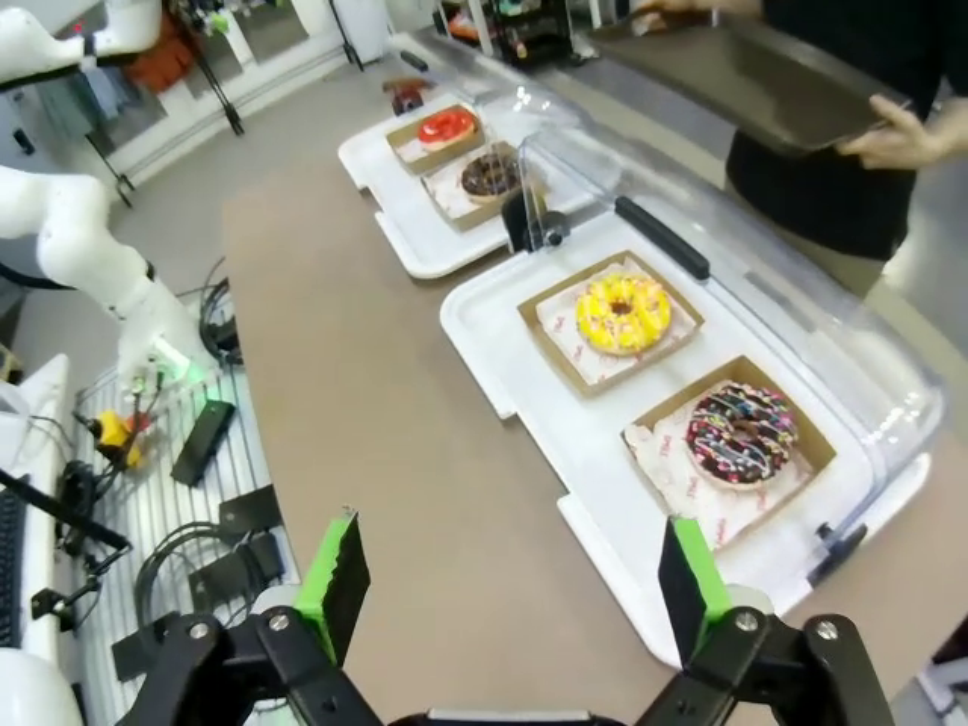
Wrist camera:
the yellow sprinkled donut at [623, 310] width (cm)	9.3
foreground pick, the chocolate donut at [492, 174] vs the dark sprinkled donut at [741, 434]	dark sprinkled donut
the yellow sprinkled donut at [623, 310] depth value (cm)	54.2
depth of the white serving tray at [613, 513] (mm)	443
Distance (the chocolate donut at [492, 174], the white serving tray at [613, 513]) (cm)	48.9
